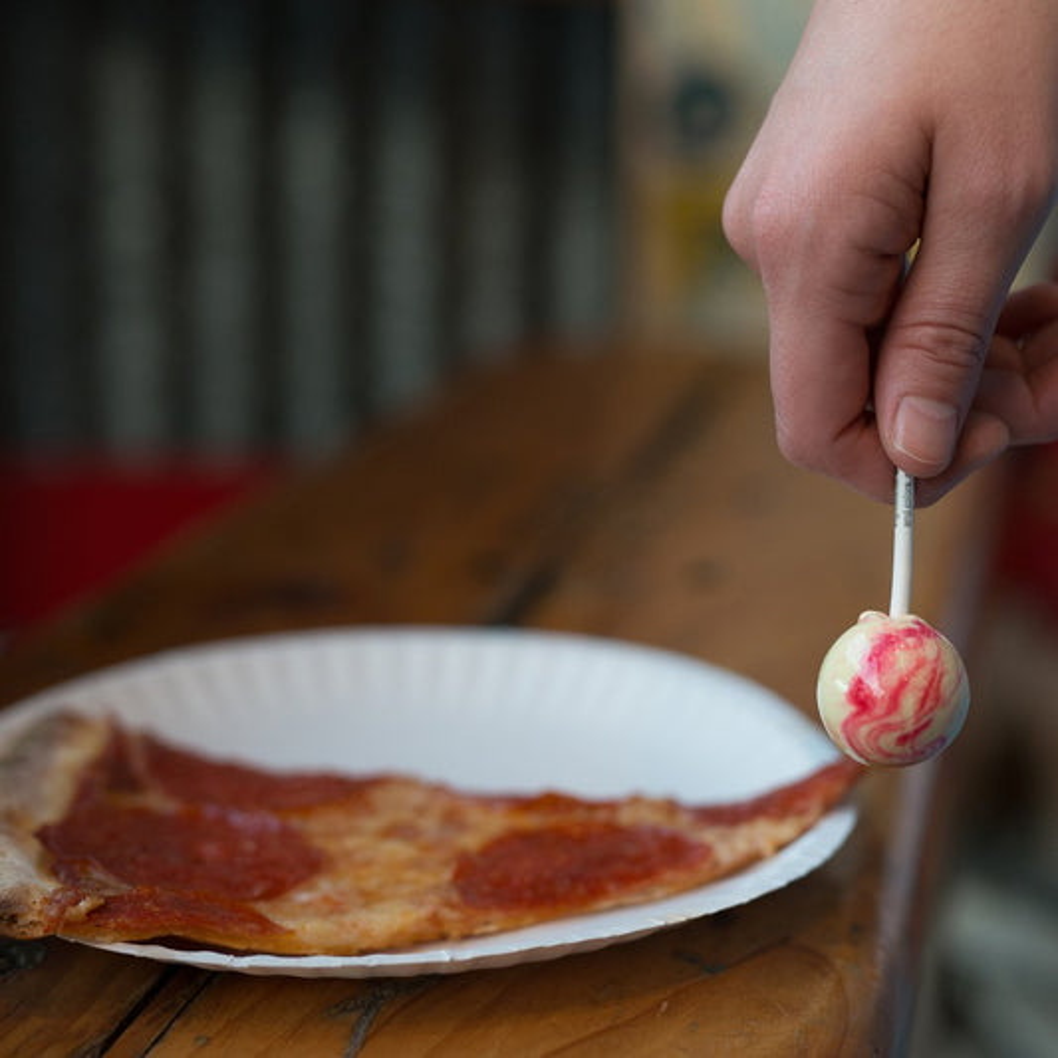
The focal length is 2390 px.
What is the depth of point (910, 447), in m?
0.438
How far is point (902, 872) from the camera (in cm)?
48.0
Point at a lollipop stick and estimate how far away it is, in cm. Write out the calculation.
Position in the image: (904, 544)
Endpoints: (900, 616), (906, 475)
Span in pixels = √((906 − 900)² + (616 − 475)²) = 141 px
Real span ≈ 2.6 cm
Depth = focal length × real span / span in pixels = 2390 × 2.6 / 141 = 44.1 cm
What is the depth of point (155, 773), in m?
0.494
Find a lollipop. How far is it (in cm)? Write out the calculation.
Position in the image: (894, 673)
Endpoints: (888, 763), (906, 475)
Span in pixels = √((906 − 888)² + (763 − 475)²) = 289 px
Real span ≈ 5.2 cm
Depth = focal length × real span / span in pixels = 2390 × 5.2 / 289 = 43.0 cm
